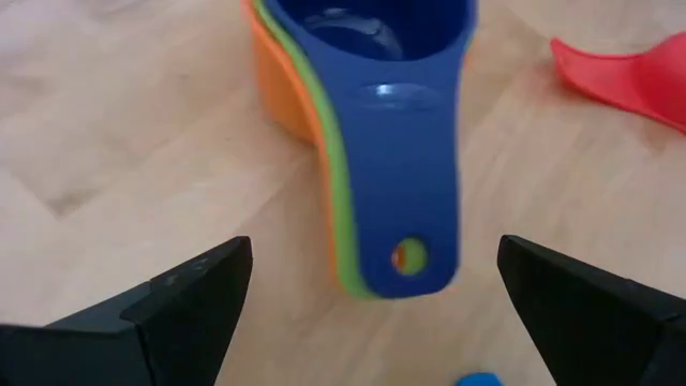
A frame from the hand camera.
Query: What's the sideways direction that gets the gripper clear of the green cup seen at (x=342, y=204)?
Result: right
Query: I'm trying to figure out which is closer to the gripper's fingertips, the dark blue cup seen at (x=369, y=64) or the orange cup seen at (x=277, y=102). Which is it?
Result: dark blue cup
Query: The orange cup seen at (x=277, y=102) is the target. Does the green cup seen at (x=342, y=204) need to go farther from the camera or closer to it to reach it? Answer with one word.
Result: farther
